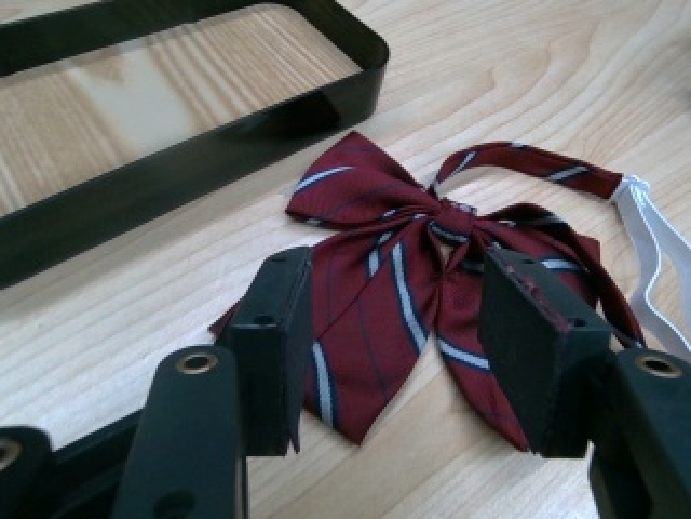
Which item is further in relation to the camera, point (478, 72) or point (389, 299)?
point (478, 72)

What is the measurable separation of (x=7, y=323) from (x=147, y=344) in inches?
1.85

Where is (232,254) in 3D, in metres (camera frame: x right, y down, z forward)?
(-0.044, -0.002, 0.182)

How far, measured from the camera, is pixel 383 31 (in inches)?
10.74

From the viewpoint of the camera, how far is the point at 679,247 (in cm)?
19.4

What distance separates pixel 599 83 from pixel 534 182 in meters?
0.103

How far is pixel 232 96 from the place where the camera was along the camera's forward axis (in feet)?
0.706

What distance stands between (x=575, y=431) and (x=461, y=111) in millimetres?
200

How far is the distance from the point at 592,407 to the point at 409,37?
0.252 meters

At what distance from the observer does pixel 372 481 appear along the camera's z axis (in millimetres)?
145

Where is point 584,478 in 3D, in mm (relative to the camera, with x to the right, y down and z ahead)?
(79, 72, 152)

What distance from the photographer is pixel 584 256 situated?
177 mm

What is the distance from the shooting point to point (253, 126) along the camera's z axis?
183mm

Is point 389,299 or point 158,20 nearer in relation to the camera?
point 389,299

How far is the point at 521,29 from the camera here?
11.58 inches

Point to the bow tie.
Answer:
(402,293)

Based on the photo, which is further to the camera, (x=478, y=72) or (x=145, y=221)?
(x=478, y=72)

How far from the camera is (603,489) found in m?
0.064
